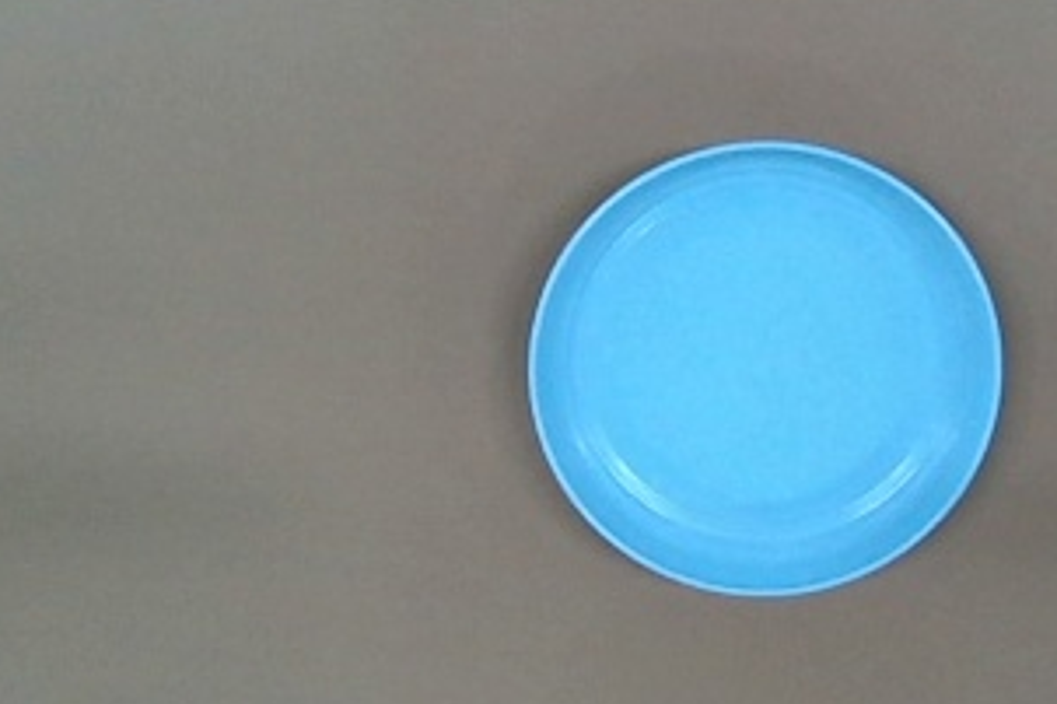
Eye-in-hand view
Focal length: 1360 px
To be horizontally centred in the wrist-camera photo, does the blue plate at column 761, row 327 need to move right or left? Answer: left
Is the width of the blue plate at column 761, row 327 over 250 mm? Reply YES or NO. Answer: NO
